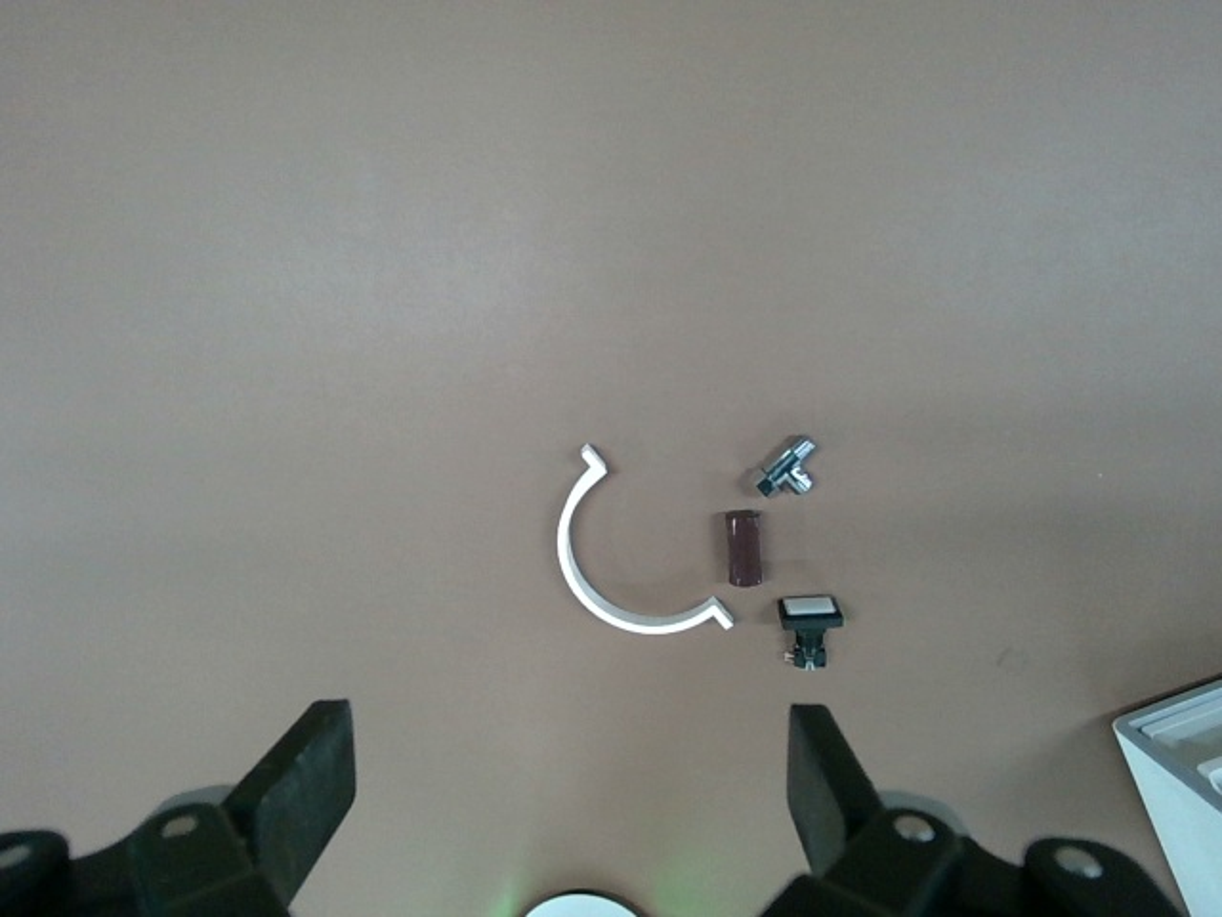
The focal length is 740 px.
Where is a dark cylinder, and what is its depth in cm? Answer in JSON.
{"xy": [739, 520], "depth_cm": 61.6}
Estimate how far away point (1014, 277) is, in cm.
59.3
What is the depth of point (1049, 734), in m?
0.661
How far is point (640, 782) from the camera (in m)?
0.695
